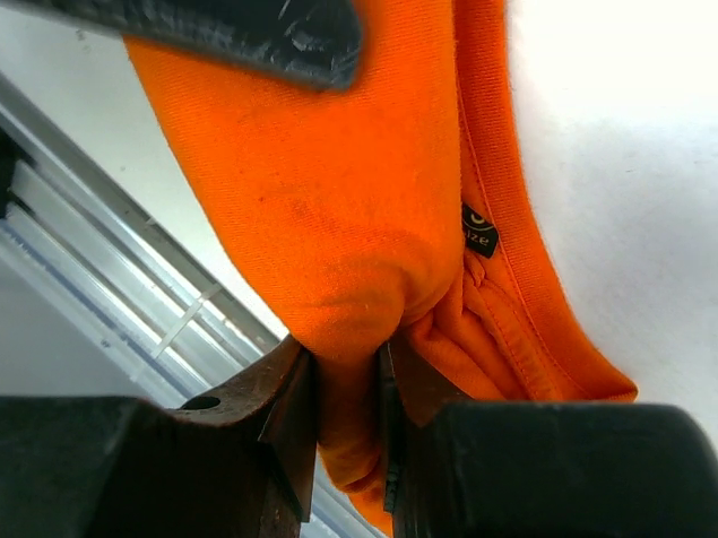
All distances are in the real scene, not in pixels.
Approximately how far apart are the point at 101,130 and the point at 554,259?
18.6 cm

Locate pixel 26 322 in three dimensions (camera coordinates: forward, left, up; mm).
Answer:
(278, 207, -33)

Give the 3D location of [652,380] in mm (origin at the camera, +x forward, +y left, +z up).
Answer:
(142, -96, -36)

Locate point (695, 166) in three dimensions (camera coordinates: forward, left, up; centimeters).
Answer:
(11.3, -8.8, 2.7)

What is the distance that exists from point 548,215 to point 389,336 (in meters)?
0.064

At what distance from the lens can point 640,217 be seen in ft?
0.405

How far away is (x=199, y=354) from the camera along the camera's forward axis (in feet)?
0.739

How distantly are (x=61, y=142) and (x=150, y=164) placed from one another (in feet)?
0.165

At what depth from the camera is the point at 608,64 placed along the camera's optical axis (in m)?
0.111

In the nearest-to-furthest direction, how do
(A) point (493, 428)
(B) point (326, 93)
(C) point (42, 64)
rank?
(A) point (493, 428) → (B) point (326, 93) → (C) point (42, 64)

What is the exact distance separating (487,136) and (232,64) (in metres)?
0.077

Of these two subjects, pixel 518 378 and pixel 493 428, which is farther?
pixel 518 378

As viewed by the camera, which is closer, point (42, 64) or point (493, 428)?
point (493, 428)

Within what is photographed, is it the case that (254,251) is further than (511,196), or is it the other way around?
(511,196)

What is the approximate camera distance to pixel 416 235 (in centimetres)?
10.5

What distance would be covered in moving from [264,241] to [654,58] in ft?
0.345

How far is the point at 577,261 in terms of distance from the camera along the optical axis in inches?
5.34

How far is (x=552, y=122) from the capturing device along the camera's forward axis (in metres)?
0.122

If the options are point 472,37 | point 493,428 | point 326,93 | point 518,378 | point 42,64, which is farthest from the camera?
point 42,64

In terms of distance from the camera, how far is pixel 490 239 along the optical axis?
0.137m

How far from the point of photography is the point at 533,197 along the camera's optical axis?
13.3 centimetres

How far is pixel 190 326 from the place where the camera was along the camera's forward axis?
218 millimetres

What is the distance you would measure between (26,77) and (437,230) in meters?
0.196
